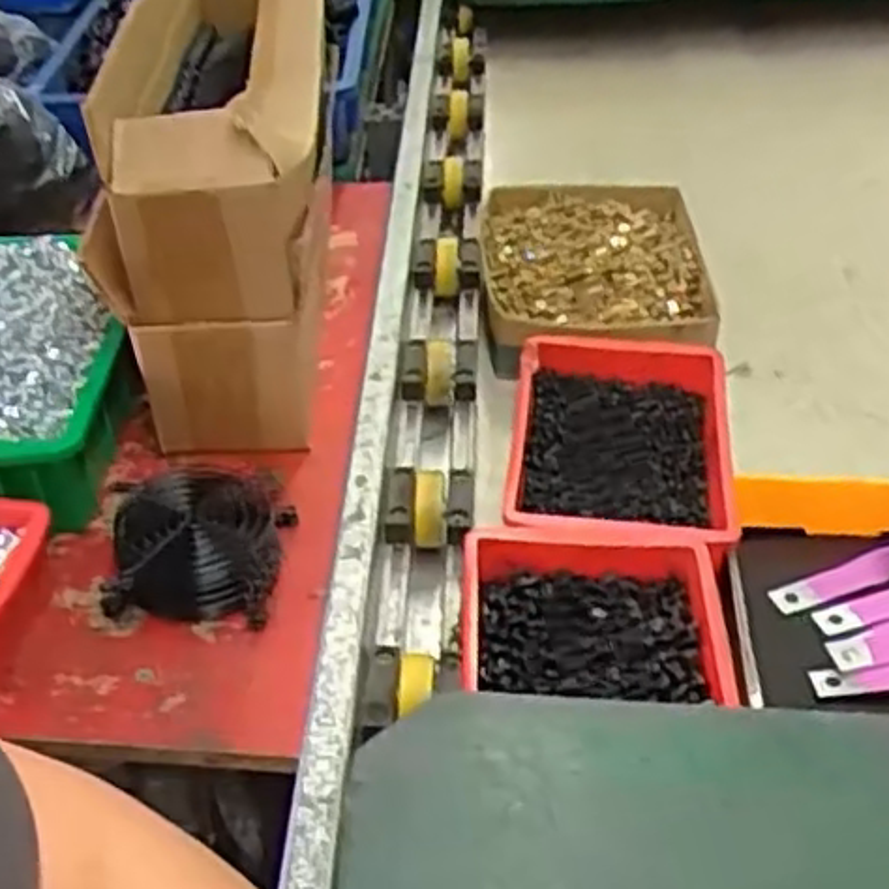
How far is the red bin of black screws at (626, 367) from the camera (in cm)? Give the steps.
Edge pixels: (509, 446), (731, 446)
Physical span ≈ 14.5 cm
Span in the image = 731 − 509 = 222 px
Focal length ≈ 1120 px
Distance from the camera = focal length × physical span / span in the image = 1120 × 14.5 / 222 = 73.2 cm
